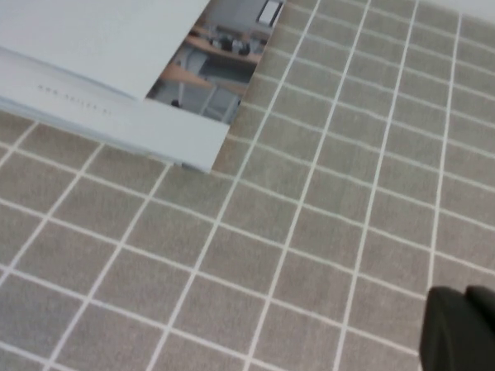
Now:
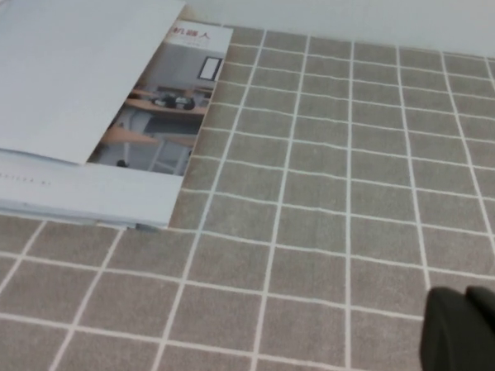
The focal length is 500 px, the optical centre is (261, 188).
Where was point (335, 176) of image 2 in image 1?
[370, 146]
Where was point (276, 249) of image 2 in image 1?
[302, 208]
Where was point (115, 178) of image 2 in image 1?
[169, 114]
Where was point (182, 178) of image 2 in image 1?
[228, 126]
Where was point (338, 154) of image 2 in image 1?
[377, 124]
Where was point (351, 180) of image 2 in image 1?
[384, 153]
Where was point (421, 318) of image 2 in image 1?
[417, 295]
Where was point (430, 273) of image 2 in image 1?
[436, 256]
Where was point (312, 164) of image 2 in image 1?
[351, 131]
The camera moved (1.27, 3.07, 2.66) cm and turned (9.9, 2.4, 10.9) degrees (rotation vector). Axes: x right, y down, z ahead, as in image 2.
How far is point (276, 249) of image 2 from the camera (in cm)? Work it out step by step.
In image 1: (302, 208)
Lens distortion: small
With the camera's turn undone = (302, 208) rotated by (-9.9, -2.4, -10.9) degrees = (293, 289)
Parallax in y = 289 - 249 = 40 px
Pixels from centre = 289 - 188 = 101 px
Depth = (focal length × move down - pixels from centre × move ahead) / parallax = (500 × 3.07 - 101 × 2.66) / 40 = (1535 - 268.66) / 40 = 1266.34 / 40 = 31.7 cm
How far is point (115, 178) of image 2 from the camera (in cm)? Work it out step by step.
In image 1: (169, 114)
Lens distortion: small
With the camera's turn undone = (169, 114) rotated by (-9.9, -2.4, -10.9) degrees = (144, 221)
Parallax in y = 221 - 178 = 43 px
Pixels from centre = 221 - 188 = 33 px
Depth = (focal length × move down - pixels from centre × move ahead) / parallax = (500 × 3.07 - 33 × 2.66) / 43 = (1535 - 87.78) / 43 = 1447.22 / 43 = 33.7 cm
